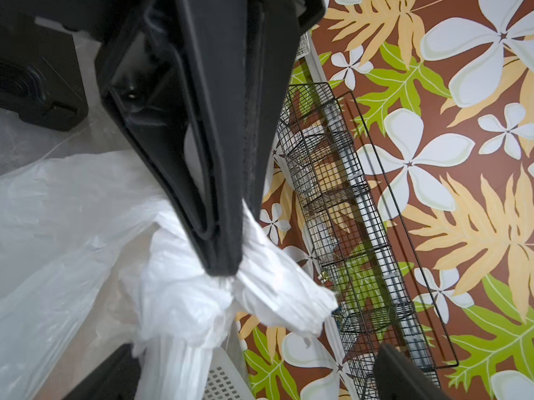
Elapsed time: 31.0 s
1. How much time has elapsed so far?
The elapsed time is 31.0 s.
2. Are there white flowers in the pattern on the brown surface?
Yes, several white flowers.
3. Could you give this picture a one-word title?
Grasp
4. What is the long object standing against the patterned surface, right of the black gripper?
It is a black wire rack or basket with a grid of thin bars.
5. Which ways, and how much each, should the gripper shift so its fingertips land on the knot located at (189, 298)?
left: 0.022 m, up: 0.024 m, forward: 0.003 m
